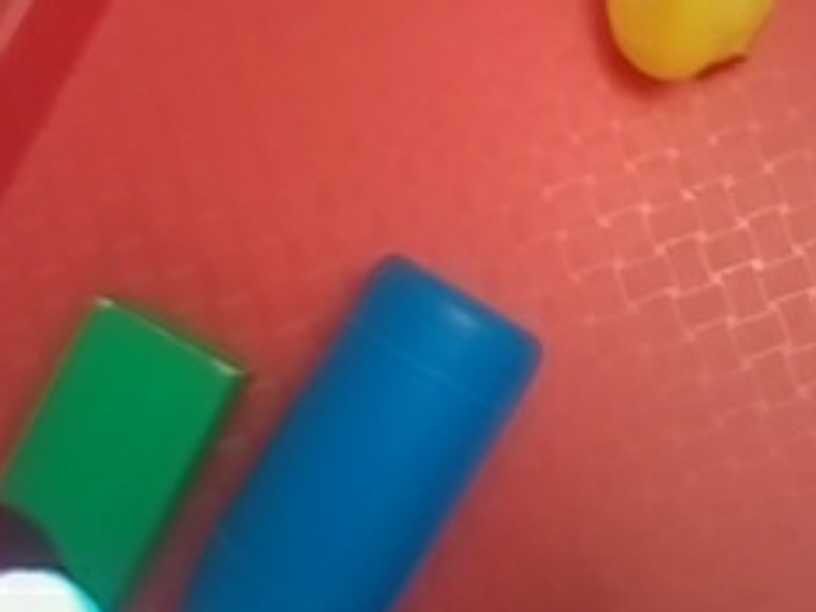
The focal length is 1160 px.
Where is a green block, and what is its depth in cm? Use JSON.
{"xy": [131, 410], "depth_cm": 19.6}
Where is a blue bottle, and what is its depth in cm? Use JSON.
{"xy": [334, 522], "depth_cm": 17.9}
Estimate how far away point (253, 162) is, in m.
0.214
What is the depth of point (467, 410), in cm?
18.4
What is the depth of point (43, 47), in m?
0.210
